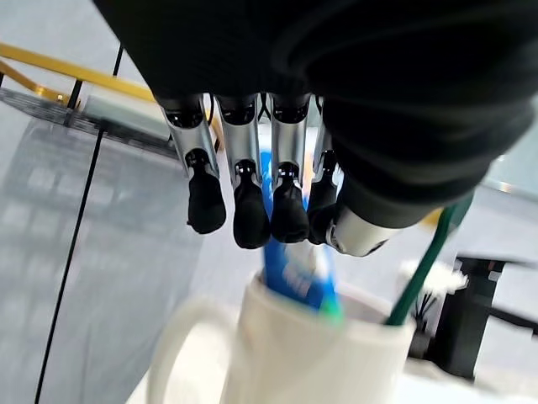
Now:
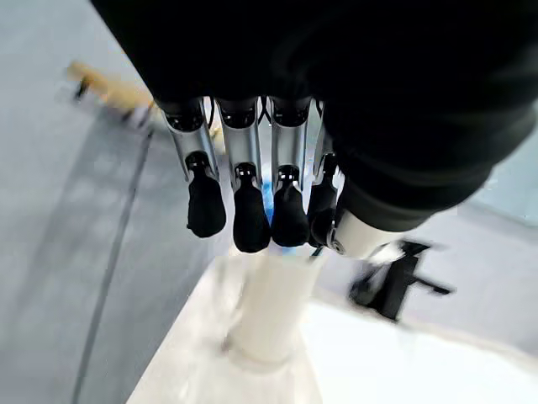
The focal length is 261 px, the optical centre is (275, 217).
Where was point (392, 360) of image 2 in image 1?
out of view
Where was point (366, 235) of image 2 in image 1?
on the gripper
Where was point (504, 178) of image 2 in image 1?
out of view
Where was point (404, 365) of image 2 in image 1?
out of view
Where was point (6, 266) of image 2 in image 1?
out of view
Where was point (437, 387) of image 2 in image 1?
out of view
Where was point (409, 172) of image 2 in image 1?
on the gripper
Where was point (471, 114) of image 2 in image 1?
on the gripper
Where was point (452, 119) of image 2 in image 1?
on the gripper
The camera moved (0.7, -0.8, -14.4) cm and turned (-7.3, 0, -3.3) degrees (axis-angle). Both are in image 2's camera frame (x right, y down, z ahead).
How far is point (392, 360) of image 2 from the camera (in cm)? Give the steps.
Match in image 1: out of view, so can't triangulate
Depth by eye: about 49.2 cm
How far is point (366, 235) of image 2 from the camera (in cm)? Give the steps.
Match in image 1: it moves with the camera, so can't triangulate
Depth by eye: about 8.5 cm
